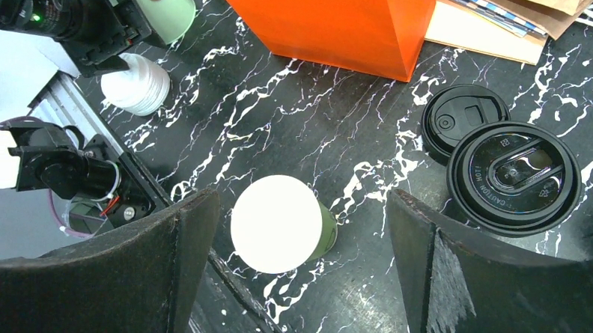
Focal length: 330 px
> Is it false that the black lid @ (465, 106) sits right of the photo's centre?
no
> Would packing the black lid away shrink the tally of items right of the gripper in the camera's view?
yes
